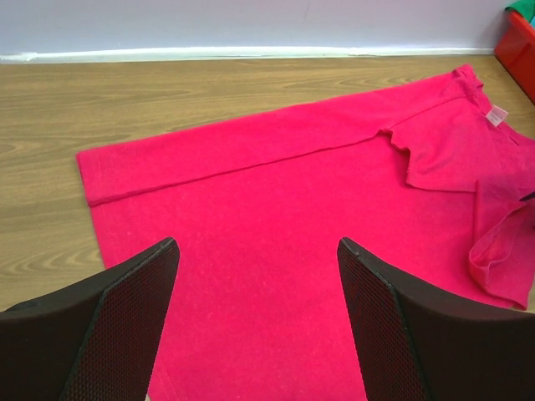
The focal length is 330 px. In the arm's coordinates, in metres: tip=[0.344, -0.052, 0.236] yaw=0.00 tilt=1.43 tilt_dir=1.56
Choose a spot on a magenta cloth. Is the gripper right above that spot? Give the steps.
Magenta cloth: at (404, 170)
Where the gripper would land: (235, 333)
Error right in the image ~ 0.226 m
Error up in the image ~ 0.224 m
Image right, in the arm's axes = (cos(yaw), sin(yaw)) = (cos(0.00), sin(0.00)) = (1.000, 0.000)
Image up, in the arm's axes = (-sin(yaw), cos(yaw)) = (0.000, 1.000)
Move = error right * image right + error up * image up = 0.226 * (1.000, 0.000) + 0.224 * (0.000, 1.000) = (0.226, 0.224) m
New position = tip + move = (0.344, -0.052) + (0.226, 0.224) = (0.570, 0.172) m
Distance to move = sqrt(0.226**2 + 0.224**2) = 0.318 m
Lined up (within 0.02 m)? 0.318 >= 0.02, so no
